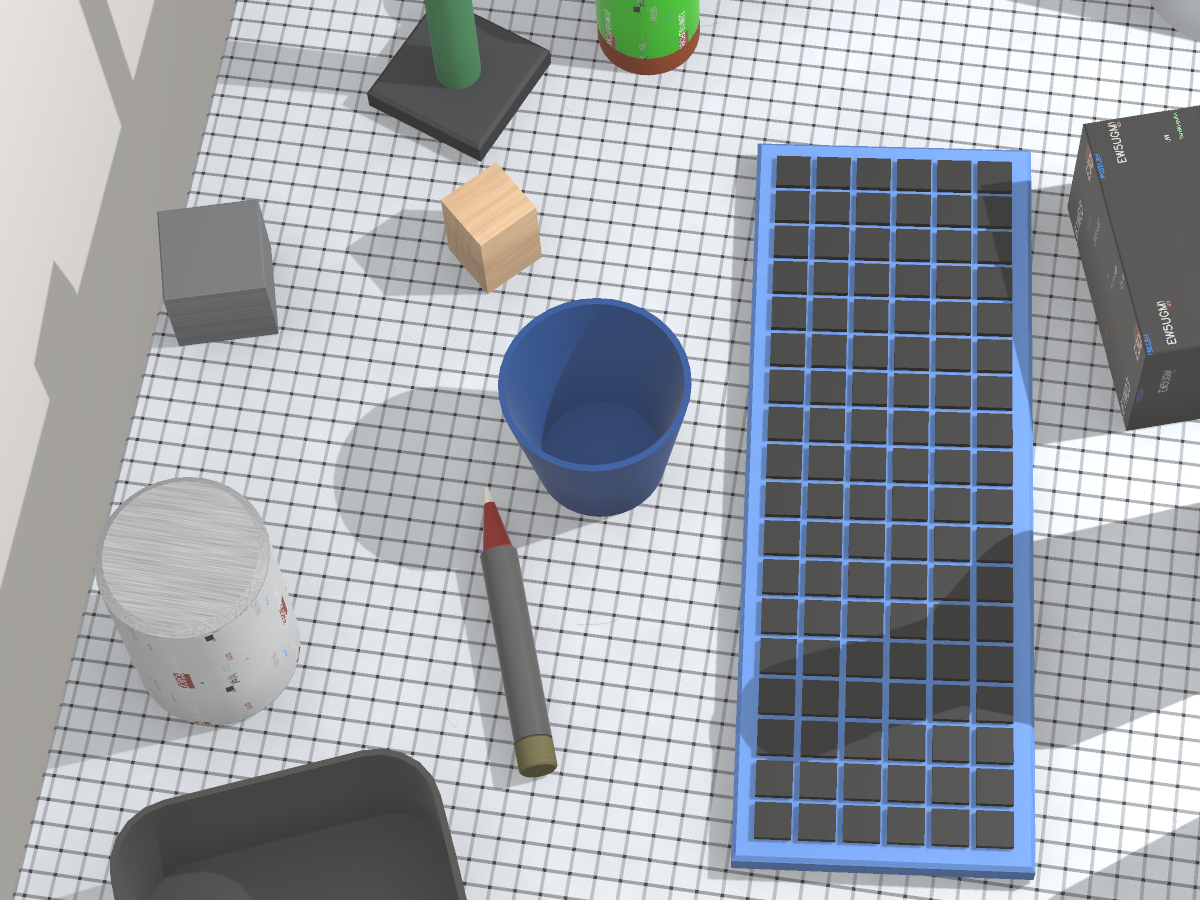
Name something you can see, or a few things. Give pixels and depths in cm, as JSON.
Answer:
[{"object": "cup", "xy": [596, 402], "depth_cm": 144.6}, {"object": "marker", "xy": [516, 647], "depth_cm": 138.0}]

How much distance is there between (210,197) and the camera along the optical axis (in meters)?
1.506

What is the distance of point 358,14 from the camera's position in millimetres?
1548

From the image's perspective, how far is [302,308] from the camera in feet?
4.848

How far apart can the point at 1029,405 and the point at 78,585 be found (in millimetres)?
510

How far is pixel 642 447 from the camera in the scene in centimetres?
143.5

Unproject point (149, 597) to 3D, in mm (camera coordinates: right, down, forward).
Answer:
(-187, 61, 1296)

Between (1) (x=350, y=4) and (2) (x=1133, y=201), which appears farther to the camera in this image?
(1) (x=350, y=4)

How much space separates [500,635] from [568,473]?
0.082 m

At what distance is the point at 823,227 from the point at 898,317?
5.9 centimetres

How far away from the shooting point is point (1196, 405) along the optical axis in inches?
55.89

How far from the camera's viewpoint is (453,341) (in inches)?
57.75

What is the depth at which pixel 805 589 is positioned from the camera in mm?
1387

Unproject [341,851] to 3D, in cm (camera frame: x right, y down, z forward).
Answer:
(-11.2, 17.5, 135.8)

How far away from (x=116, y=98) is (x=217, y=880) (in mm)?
428

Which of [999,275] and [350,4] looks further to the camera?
[350,4]

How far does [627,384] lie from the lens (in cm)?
143.0
